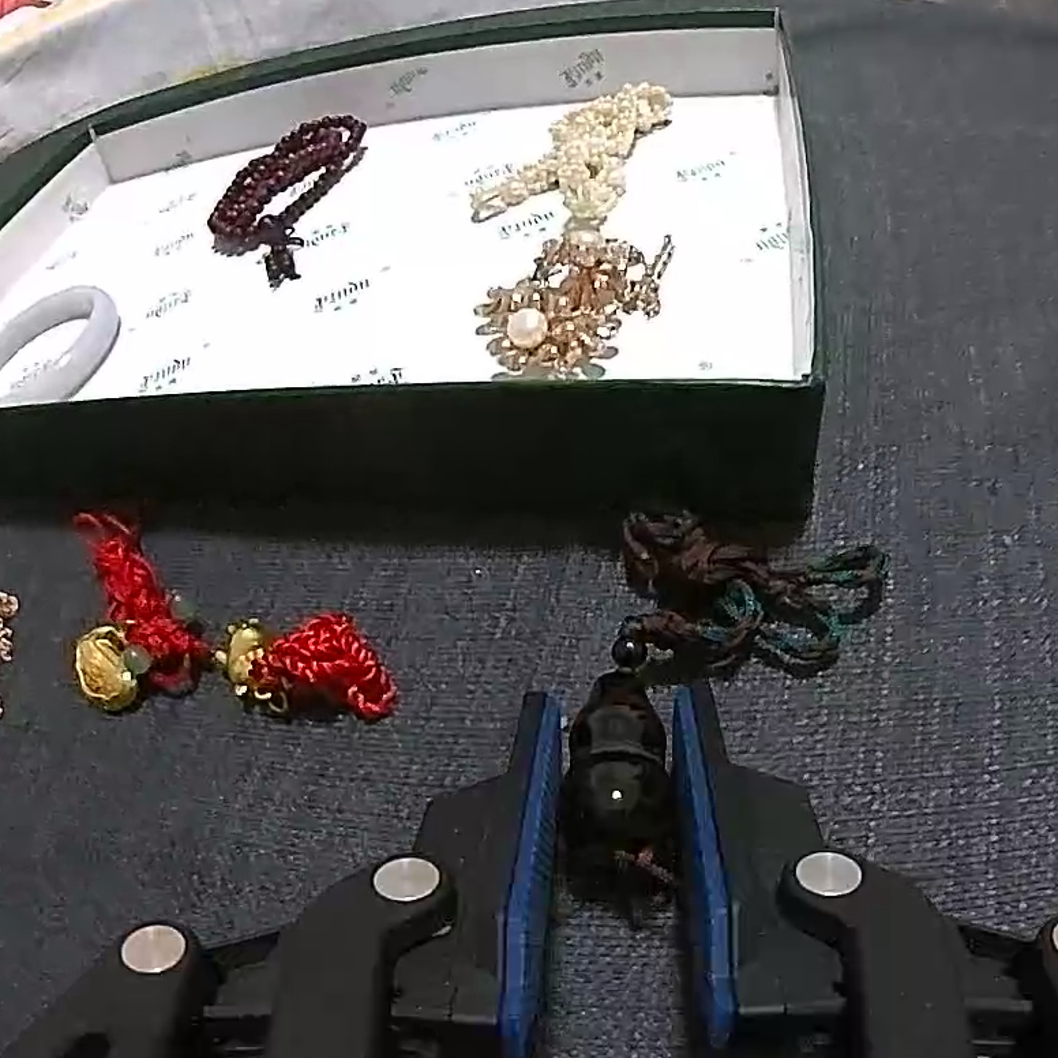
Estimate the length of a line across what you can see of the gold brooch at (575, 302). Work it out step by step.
Physical span ~ 4.4 cm
Endpoints: (487, 299), (659, 306)
Apparent span = sqrt((659 - 487)**2 + (306 - 299)**2) = 172 px
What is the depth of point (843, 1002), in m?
0.062
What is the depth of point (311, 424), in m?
0.155
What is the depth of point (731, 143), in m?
0.261
